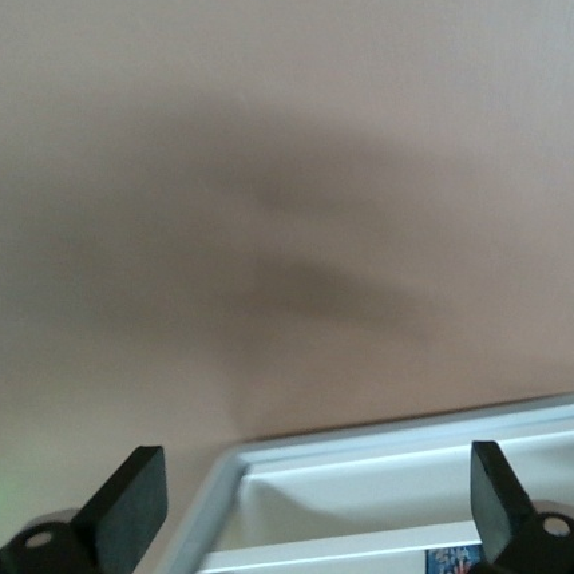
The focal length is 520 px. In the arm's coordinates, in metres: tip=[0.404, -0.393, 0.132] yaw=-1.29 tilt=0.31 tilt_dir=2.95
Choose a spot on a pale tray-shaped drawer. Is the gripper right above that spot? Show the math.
Pale tray-shaped drawer: pixel (456, 460)
Spot straight below the gripper: (369, 282)
Error right in the picture ≈ 0.052 m
Error up in the picture ≈ -0.093 m
Picture right, in the arm's axes = (cos(yaw), sin(yaw)) = (cos(-1.29), sin(-1.29)) = (0.277, -0.961)
Picture up, in the arm's axes = (-sin(yaw), cos(yaw)) = (0.961, 0.277)
Move = error right × picture right + error up × picture up = 0.052 × (0.277, -0.961) + (-0.093) × (0.961, 0.277) = (-0.075, -0.076) m
Target = tip + move = (0.404, -0.393) + (-0.075, -0.076) = (0.329, -0.469) m
Length of the move = √((-0.075)² + (-0.076)²) = 0.107 m
Lined up (within 0.02 m)? 0.107 ≥ 0.02, so no
